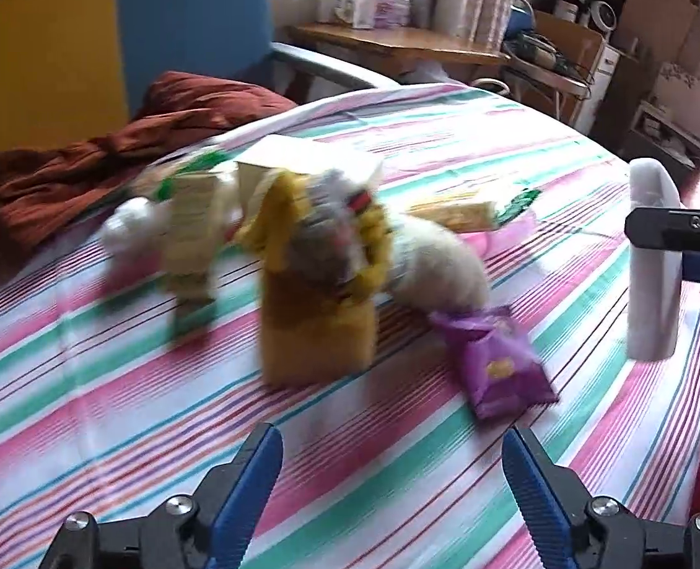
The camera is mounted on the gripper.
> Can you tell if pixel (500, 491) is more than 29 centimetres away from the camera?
no
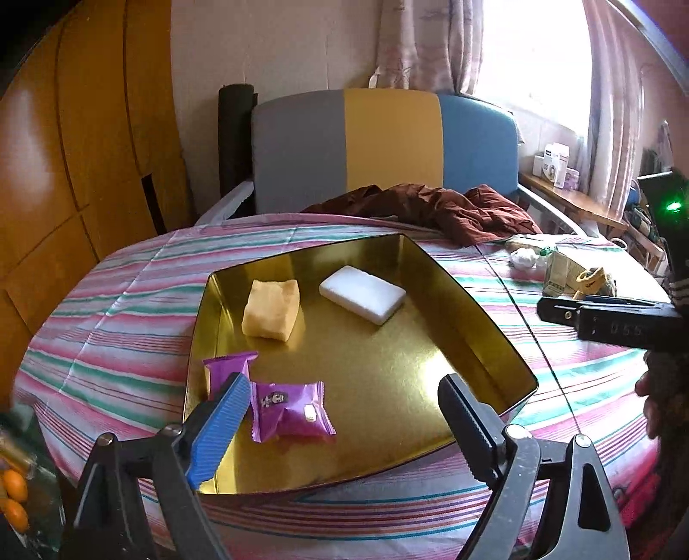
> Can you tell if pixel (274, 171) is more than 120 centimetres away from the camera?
no
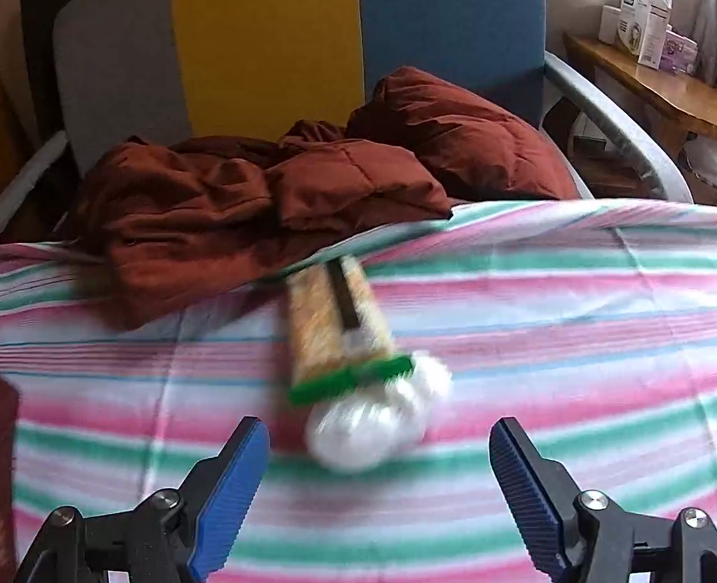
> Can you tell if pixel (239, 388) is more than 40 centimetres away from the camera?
no
